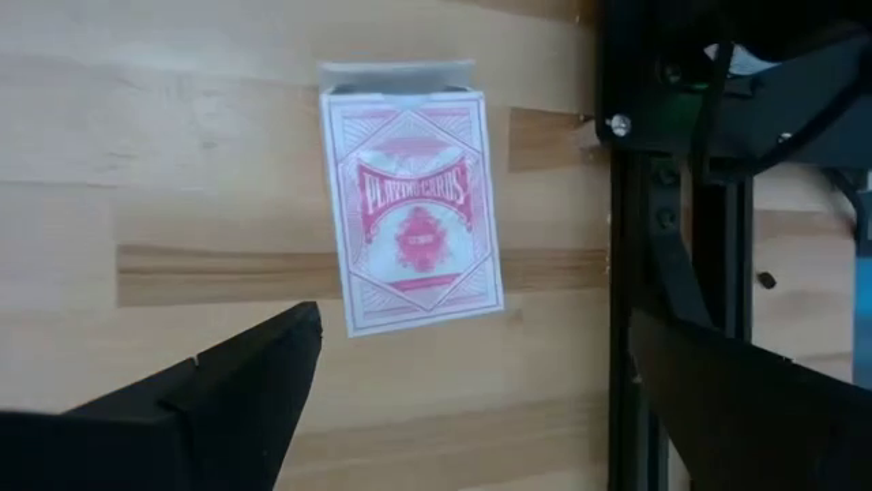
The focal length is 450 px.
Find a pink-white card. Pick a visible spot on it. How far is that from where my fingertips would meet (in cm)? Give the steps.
Where the fingertips would meet: at (479, 323), depth ≈ 10.9 cm
Pink-white card: at (403, 141), depth ≈ 18.5 cm
Forward = object depth - fingertip depth = 18.5 - 10.9 = 7.6 cm
Right of the fingertips ≈ -2.4 cm
Down from the fingertips ≈ -6.3 cm
Straight-line distance = sqrt(forward^2 + right^2 + down^2) = sqrt(7.6^2 + (-2.4)^2 + (-6.3)^2) = 10.2 cm
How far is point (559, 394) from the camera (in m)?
0.219
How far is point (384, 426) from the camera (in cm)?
19.2
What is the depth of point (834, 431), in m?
0.058
